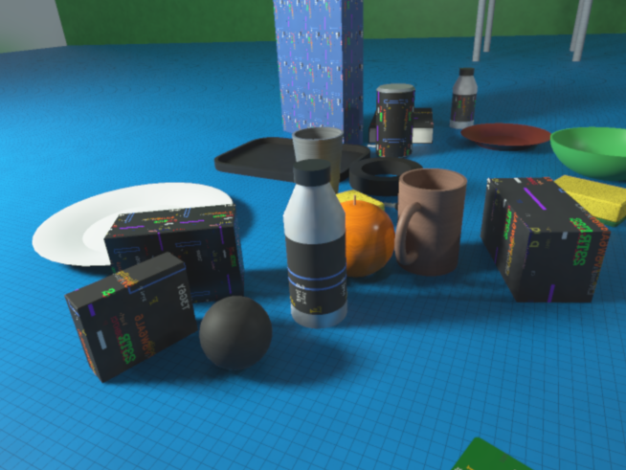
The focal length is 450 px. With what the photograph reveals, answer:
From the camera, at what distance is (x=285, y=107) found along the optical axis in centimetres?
99.4

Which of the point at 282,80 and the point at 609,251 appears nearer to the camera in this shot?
the point at 609,251

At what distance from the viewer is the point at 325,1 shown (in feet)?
2.591

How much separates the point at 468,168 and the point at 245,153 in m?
0.413

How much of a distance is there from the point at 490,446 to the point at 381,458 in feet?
0.229

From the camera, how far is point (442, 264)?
46.1 cm

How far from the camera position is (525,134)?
877 mm

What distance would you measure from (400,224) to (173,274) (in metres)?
0.206

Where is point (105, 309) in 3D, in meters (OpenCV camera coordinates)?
(-0.154, 0.056, 0.334)

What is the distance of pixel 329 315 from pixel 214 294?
0.393ft

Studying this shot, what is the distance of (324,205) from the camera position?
35.5cm

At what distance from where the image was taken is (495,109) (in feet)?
3.664

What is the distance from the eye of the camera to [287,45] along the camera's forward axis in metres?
0.918

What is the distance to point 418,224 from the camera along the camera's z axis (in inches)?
17.51

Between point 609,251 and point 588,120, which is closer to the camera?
point 609,251

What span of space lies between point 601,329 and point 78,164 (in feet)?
2.909

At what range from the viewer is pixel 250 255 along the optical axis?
1.716 feet

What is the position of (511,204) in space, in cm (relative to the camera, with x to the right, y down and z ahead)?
(19.2, -3.0, 43.7)

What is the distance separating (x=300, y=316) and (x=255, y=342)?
7.5 cm

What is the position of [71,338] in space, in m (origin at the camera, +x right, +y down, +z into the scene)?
(-0.217, 0.093, 0.403)
